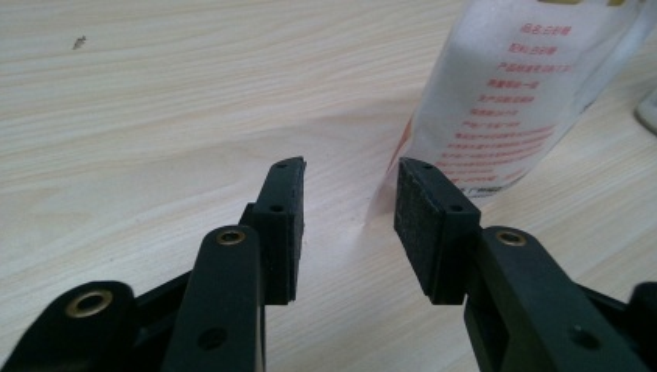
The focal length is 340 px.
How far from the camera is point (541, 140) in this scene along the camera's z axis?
0.139 meters

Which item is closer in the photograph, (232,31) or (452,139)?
(452,139)

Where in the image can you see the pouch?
[503,94]

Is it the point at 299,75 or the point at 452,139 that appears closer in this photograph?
the point at 452,139

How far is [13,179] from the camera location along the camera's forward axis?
0.164 meters

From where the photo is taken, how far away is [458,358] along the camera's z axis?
14.6 centimetres

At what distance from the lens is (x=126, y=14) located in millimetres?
253

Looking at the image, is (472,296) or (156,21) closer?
(472,296)

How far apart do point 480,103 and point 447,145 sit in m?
0.021

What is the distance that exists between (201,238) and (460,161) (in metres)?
0.121

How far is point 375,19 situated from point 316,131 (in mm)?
155

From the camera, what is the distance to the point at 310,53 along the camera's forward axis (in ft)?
0.844

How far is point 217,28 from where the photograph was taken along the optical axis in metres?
0.259

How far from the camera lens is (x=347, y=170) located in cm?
19.7

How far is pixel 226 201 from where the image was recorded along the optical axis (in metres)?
0.174

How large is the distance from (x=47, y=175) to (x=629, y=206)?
0.335 metres

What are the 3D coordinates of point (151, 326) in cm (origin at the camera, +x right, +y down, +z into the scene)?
(-3.4, 2.7, 6.4)

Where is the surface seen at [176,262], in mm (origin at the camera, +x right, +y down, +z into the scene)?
(-69, 35, 153)
